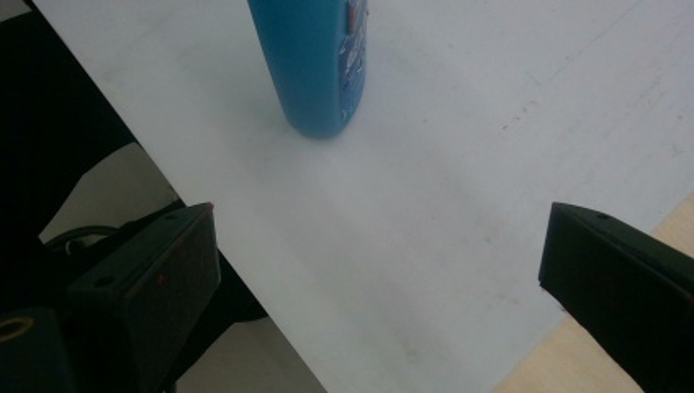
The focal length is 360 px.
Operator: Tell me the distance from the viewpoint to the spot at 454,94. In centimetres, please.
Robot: approximately 30 cm
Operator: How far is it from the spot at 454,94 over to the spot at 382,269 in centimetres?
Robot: approximately 16 cm
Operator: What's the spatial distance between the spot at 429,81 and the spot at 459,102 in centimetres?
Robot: approximately 3 cm
